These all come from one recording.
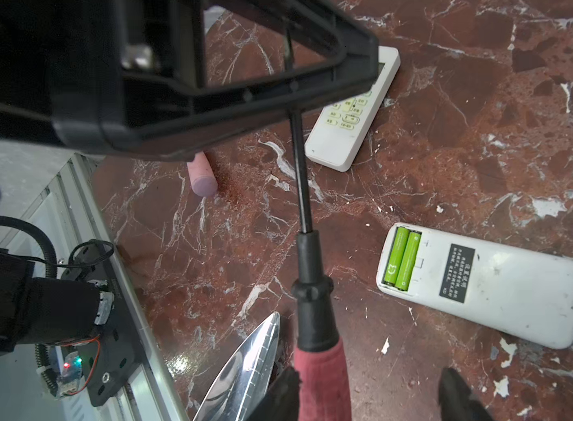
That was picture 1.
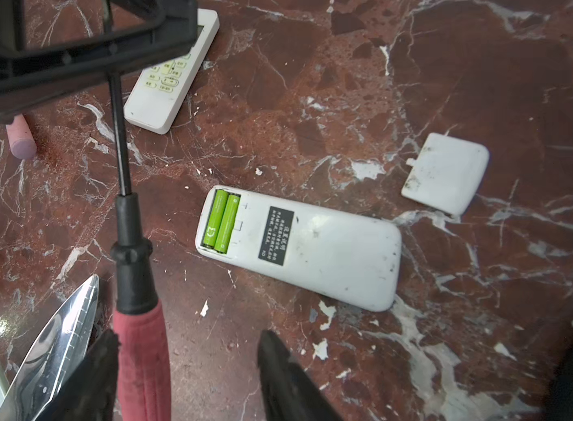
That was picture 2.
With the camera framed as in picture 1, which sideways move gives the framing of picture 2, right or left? right
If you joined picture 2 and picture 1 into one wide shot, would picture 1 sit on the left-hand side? yes
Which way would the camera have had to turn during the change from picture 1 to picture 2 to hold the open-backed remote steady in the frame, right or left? left
